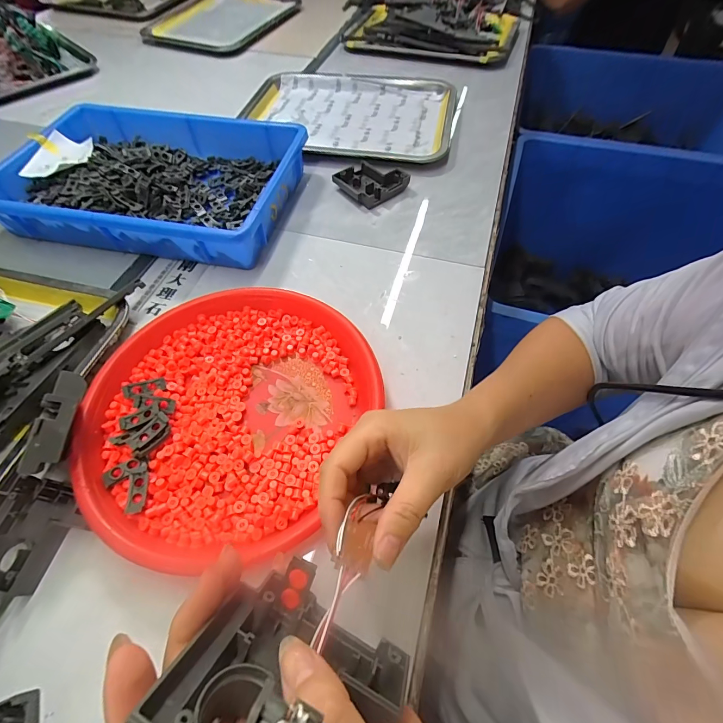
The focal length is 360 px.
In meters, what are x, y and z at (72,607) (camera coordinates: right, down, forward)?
(-0.209, 0.178, 0.261)

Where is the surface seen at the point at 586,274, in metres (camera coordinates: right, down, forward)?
(0.594, -0.230, 0.950)

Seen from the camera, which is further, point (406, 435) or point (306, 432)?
point (306, 432)

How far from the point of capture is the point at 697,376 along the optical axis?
200 mm

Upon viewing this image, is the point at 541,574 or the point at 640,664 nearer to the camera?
the point at 640,664

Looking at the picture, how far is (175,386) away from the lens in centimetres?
34.1

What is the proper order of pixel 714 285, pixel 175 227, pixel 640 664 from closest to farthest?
pixel 640 664 < pixel 714 285 < pixel 175 227

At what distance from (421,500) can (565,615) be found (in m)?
0.17

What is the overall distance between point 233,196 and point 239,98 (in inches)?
19.55

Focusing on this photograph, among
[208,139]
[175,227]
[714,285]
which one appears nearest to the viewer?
[714,285]

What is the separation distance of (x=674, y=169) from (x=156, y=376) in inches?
39.93

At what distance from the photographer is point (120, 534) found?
256 mm

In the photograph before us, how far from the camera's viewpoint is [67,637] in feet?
0.82

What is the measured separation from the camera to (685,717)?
0.15 meters

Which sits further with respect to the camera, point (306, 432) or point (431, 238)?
point (431, 238)

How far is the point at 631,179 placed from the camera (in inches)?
30.09

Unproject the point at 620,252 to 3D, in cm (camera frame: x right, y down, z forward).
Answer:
(64.2, -27.0, 89.4)

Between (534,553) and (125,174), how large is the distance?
636 mm

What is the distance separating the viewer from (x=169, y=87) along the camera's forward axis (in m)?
0.83

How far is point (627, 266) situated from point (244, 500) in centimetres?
104.6

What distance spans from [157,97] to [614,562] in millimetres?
1155

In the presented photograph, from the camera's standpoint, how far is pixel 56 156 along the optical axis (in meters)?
0.50

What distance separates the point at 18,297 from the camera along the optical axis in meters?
0.41
